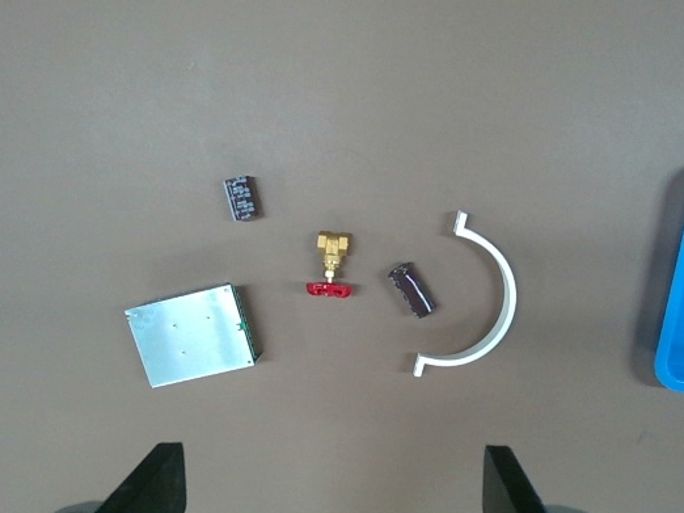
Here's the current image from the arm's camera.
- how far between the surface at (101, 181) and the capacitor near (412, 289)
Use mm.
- 382 mm
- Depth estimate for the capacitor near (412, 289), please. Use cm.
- 57.5 cm
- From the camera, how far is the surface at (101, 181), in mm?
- 608 mm
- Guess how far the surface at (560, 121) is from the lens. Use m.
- 0.558 m
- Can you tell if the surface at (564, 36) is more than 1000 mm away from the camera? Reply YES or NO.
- NO
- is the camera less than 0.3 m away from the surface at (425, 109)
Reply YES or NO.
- NO
